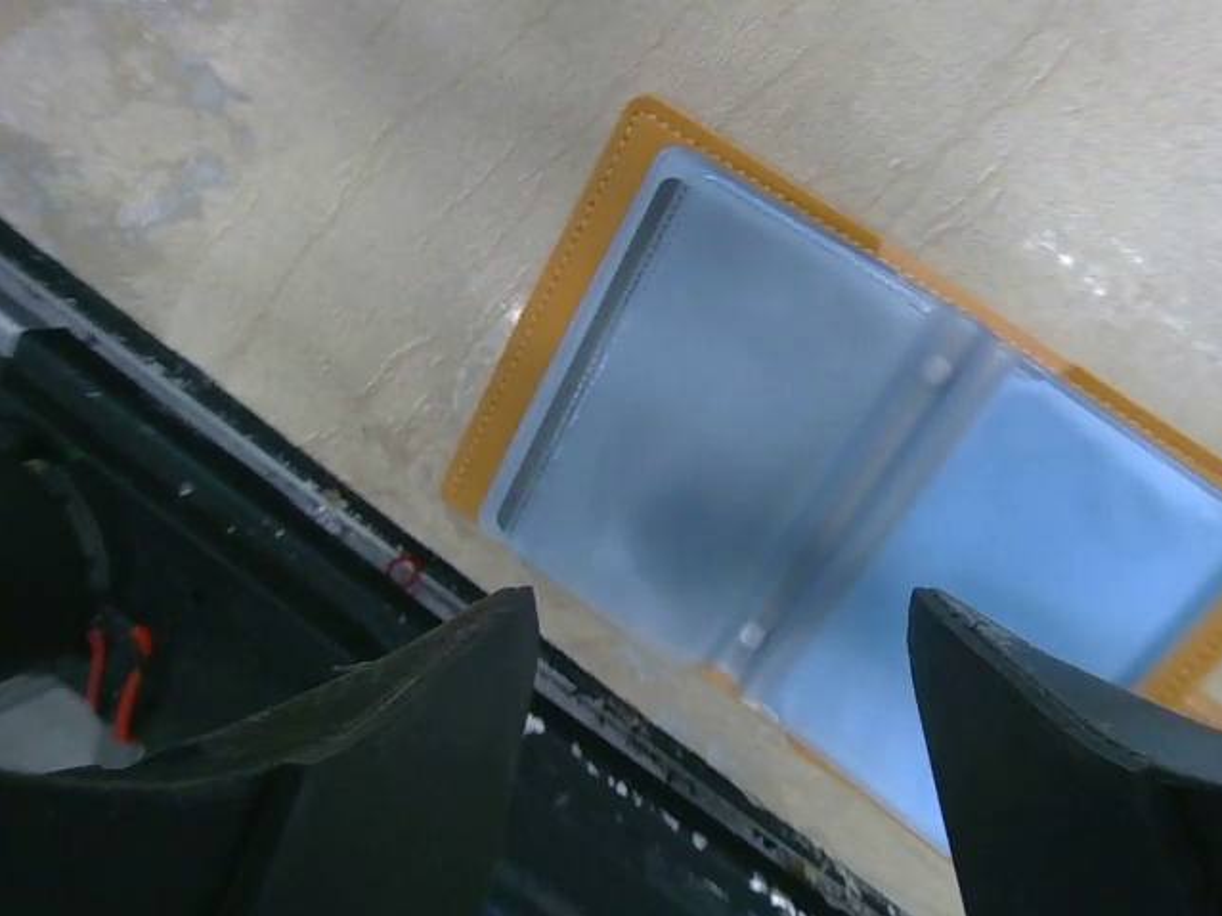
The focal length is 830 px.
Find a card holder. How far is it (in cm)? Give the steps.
Pixel: (781, 440)
Edge pixels: (532, 298), (1126, 684)
Size in the image = √((1126 - 532)² + (684 - 298)²) = 708 px
True size ≈ 14.7 cm
Depth = focal length · true size / size in the image = 830 · 14.7 / 708 = 17.2 cm
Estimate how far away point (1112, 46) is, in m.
0.148
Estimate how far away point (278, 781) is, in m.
0.064
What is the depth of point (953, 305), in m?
0.162
